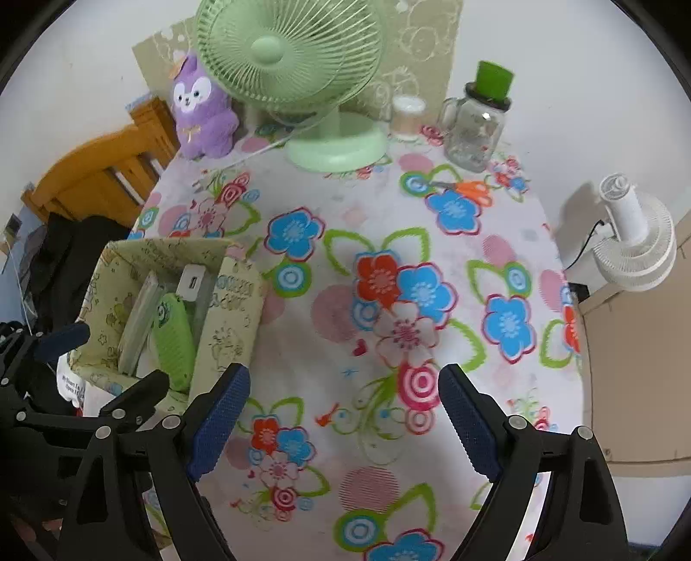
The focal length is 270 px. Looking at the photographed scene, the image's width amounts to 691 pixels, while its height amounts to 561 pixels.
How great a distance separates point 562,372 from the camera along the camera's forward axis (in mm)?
241

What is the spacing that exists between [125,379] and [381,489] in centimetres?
28.0

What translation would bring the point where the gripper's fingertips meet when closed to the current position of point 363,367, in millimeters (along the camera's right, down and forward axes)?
(20, 37, 133)

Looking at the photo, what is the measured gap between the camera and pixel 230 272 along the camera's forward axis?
0.672 feet

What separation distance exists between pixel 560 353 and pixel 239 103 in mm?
685

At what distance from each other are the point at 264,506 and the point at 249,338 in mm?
184

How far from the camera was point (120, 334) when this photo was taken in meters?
0.249

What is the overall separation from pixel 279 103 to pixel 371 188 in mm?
175

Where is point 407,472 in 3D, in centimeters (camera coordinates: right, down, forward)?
(6.4, 17.6, 21.6)

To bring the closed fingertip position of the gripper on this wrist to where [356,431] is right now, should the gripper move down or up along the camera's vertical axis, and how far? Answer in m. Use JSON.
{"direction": "down", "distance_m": 0.096}

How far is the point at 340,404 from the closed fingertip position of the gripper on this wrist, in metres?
0.139

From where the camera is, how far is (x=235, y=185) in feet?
1.230

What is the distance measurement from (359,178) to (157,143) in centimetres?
47.6

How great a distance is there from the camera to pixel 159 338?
22.2 cm

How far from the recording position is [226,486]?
0.212 metres

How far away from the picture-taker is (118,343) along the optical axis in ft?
0.802

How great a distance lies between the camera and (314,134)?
381 mm

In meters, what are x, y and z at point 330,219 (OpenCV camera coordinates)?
(-0.017, -0.099, 0.337)

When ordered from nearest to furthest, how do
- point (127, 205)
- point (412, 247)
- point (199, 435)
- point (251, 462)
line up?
1. point (199, 435)
2. point (251, 462)
3. point (412, 247)
4. point (127, 205)

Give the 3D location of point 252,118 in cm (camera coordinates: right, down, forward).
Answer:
(-18.9, -37.0, 44.2)

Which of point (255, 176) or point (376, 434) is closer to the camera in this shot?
point (376, 434)

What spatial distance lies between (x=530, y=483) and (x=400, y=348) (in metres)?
0.225

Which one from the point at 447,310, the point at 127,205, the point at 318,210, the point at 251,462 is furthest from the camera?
the point at 127,205

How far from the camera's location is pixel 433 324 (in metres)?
0.277

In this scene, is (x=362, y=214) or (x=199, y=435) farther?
(x=362, y=214)

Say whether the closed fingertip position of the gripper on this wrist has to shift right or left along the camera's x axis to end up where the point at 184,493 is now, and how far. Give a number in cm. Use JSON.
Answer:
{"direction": "left", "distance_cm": 4.1}

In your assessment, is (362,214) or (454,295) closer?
(454,295)
